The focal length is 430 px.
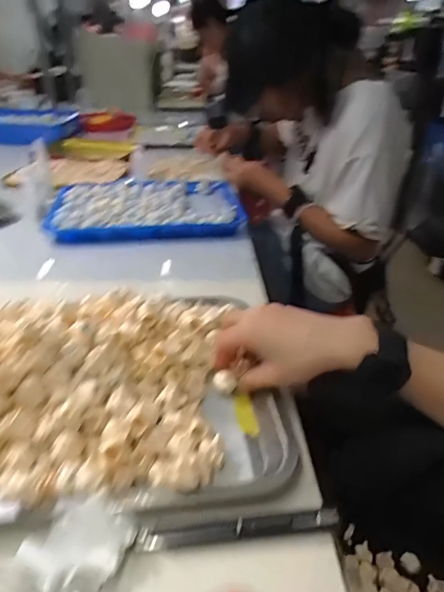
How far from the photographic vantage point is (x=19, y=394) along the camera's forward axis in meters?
0.327

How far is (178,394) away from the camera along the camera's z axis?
350 millimetres

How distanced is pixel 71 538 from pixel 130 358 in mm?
149

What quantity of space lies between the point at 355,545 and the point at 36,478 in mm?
413

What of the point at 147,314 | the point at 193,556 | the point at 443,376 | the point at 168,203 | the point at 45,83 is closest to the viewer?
the point at 193,556

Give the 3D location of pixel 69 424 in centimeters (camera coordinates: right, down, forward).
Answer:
(-11.0, 9.3, 31.2)

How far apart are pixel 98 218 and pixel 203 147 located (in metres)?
0.421

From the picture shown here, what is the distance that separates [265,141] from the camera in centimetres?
112.2

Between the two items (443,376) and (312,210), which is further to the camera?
(312,210)

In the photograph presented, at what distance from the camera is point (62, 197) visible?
2.616 ft

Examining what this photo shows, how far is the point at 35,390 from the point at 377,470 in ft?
1.514

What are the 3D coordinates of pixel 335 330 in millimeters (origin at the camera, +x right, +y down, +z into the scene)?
(92, 28, 348)

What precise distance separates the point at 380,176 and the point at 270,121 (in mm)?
321

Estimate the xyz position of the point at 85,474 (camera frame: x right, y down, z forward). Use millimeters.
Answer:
(-89, 117, 281)

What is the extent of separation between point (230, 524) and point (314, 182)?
2.643 feet

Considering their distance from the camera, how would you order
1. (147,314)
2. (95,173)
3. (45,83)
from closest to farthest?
(147,314)
(95,173)
(45,83)

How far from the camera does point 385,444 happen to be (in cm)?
58.4

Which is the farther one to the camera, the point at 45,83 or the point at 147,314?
the point at 45,83

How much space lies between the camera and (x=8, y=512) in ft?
0.893

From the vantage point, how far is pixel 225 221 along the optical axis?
2.345 ft

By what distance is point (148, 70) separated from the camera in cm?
168.4

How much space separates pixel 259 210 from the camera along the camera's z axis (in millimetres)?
1015

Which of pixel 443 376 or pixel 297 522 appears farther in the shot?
pixel 443 376
